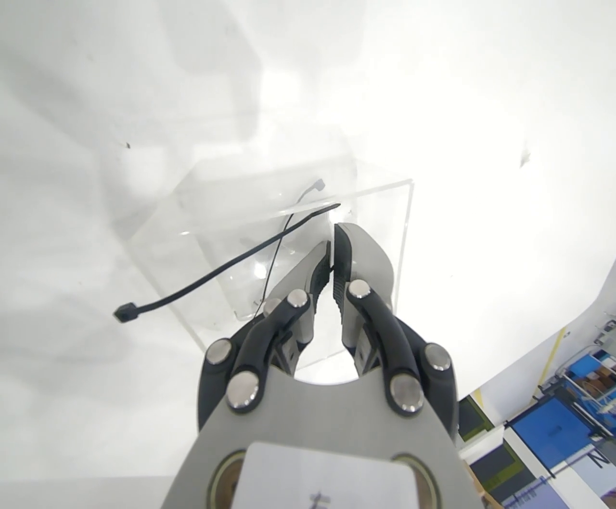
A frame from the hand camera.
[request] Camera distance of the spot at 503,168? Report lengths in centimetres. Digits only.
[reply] 15.2
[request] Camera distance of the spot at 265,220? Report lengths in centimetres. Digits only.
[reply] 11.3
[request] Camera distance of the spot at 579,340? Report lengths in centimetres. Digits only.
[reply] 343.5
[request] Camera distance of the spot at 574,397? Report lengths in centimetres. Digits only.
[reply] 356.4
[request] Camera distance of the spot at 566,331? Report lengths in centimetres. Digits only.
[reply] 295.3
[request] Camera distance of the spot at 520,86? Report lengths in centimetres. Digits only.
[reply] 12.3
